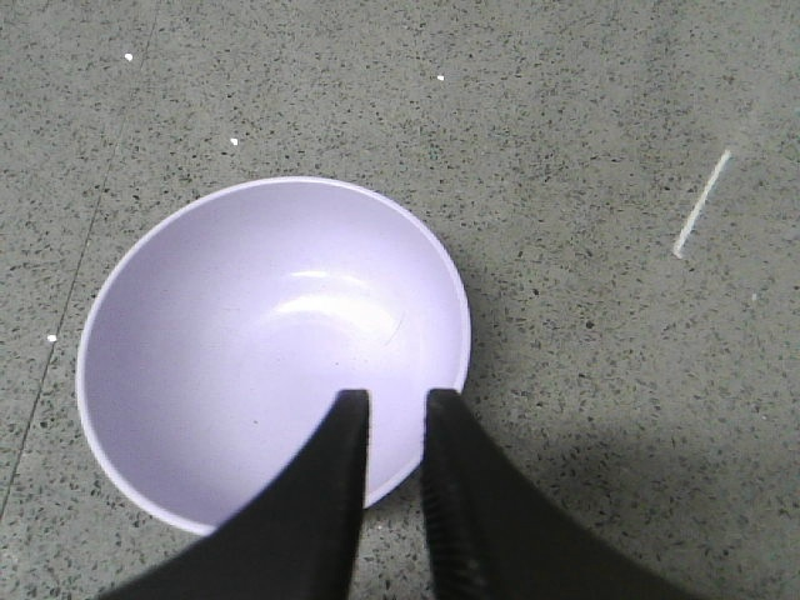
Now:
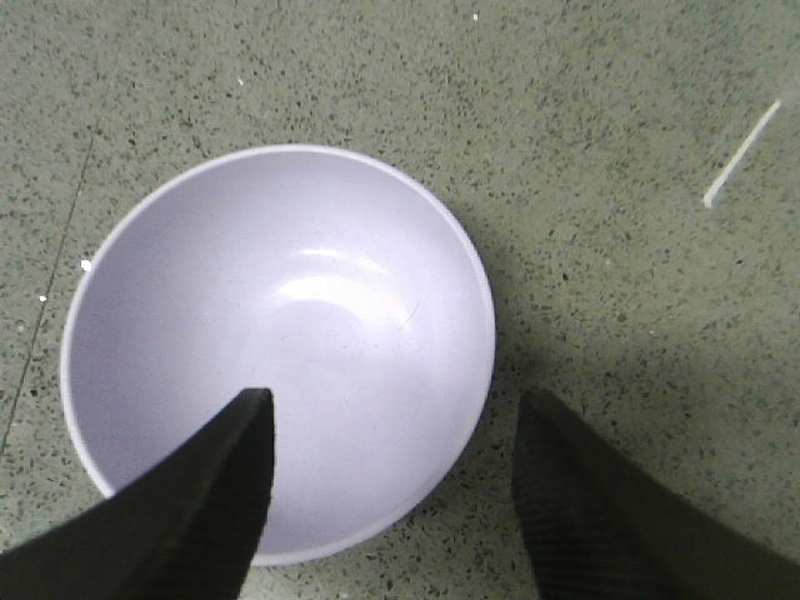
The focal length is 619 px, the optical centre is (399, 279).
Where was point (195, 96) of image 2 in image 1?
[193, 156]
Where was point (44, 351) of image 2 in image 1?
[54, 386]
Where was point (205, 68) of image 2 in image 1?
[202, 131]
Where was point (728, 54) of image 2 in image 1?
[664, 96]
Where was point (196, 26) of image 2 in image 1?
[193, 98]
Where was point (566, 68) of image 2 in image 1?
[524, 115]
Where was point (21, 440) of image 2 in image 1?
[31, 469]
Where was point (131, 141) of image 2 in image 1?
[136, 197]
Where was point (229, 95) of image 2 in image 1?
[224, 153]
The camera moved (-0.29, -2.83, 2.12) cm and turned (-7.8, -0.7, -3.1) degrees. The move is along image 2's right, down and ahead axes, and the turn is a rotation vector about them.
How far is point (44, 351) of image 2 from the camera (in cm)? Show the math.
Match in image 1: (54, 386)
Lens distortion: small
With the camera's turn undone = (54, 386) rotated by (7.8, 0.7, 3.1) degrees = (65, 282)
Parallax in y = 282 - 351 = -69 px
Pixels from centre = 282 - 279 = 3 px
Depth = (focal length * move down - pixels from centre * move ahead) / parallax = (619 * (-2.83) - 3 * 2.12) / (-69) = (-1751.77 - 6.36) / (-69) = -1758.13 / (-69) = 25.5 cm
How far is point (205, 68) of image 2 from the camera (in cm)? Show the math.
Match in image 1: (202, 131)
Lens distortion: small
With the camera's turn undone = (202, 131) rotated by (7.8, 0.7, 3.1) degrees = (213, 28)
Parallax in y = 28 - 68 = -40 px
Pixels from centre = 28 - 279 = -251 px
Depth = (focal length * move down - pixels from centre * move ahead) / parallax = (619 * (-2.83) - (-251) * 2.12) / (-40) = (-1751.77 - (-532.12)) / (-40) = -1219.65 / (-40) = 30.5 cm
